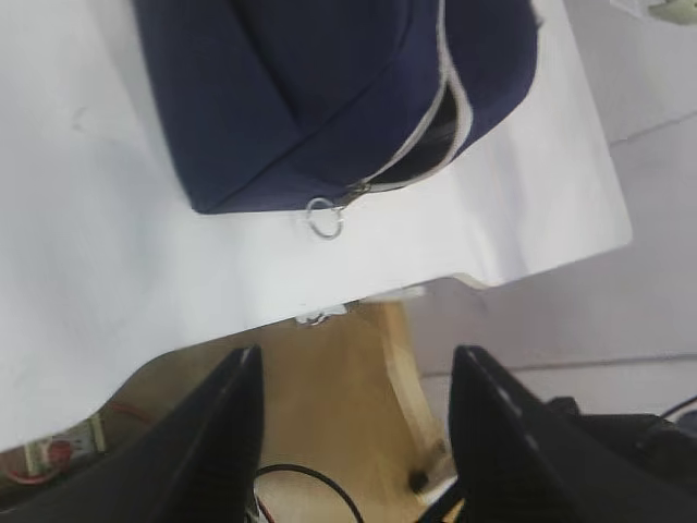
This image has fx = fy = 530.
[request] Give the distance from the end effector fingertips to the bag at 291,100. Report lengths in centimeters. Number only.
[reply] 22.2
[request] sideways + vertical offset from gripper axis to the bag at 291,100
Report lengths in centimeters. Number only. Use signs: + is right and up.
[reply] (-3.7, 3.9)
